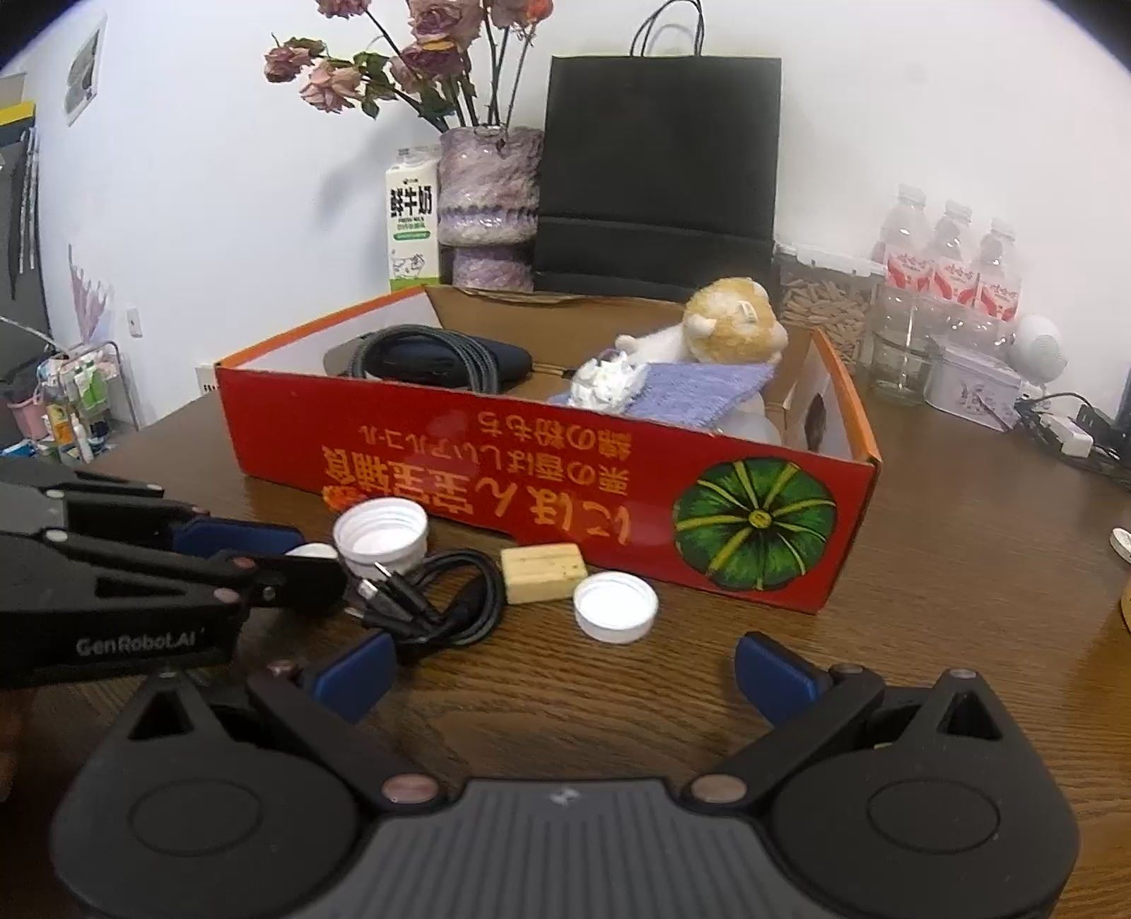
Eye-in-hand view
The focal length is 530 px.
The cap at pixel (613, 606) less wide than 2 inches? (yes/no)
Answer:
Yes
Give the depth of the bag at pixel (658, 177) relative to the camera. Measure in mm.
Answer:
The depth is 453 millimetres.
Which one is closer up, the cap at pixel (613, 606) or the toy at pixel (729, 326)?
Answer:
The cap is in front.
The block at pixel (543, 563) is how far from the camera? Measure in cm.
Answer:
About 20.5 centimetres.
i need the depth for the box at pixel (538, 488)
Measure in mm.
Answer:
Estimated at 208 millimetres.
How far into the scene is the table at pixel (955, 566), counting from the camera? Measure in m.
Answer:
Maybe 0.224 metres.
